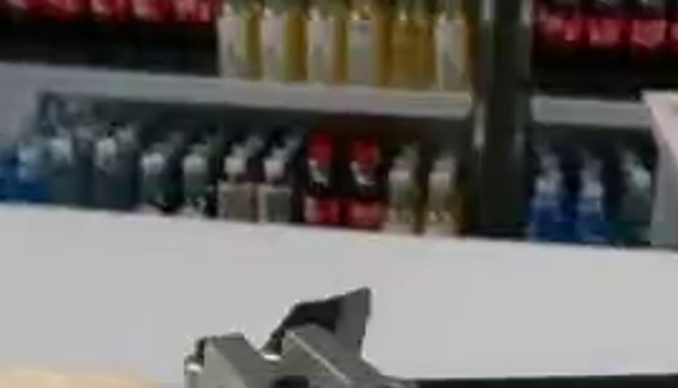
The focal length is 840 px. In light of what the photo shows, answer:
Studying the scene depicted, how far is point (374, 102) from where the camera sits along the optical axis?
140.5cm

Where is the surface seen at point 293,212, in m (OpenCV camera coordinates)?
(-0.072, 0.031, 1.528)

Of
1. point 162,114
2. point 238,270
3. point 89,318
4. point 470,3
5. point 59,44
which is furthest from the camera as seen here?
point 162,114

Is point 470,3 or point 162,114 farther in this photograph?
point 162,114

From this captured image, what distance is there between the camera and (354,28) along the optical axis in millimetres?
1405

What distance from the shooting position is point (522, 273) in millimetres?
607

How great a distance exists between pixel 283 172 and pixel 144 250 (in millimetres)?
862

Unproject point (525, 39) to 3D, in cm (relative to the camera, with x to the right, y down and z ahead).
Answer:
(28.6, -23.8, 124.9)

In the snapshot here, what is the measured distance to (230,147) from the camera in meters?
1.662

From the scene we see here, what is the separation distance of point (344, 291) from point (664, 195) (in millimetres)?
763

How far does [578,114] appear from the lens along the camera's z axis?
132.8 cm

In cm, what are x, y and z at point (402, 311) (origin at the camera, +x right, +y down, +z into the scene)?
(4.3, 7.6, 55.8)

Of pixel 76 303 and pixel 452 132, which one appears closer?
pixel 76 303

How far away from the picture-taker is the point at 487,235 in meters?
1.360

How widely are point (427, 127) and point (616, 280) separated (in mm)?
1058

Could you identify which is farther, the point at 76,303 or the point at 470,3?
the point at 470,3

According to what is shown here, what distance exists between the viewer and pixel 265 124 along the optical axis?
1.712 metres

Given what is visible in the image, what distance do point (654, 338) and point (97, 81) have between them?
3.844 feet

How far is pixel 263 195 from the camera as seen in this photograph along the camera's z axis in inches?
59.30

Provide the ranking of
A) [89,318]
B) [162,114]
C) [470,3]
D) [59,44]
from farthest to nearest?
[162,114] > [59,44] > [470,3] > [89,318]

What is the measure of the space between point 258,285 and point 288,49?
35.38 inches

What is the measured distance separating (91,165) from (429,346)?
116.4 centimetres

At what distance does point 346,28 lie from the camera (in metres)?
1.410
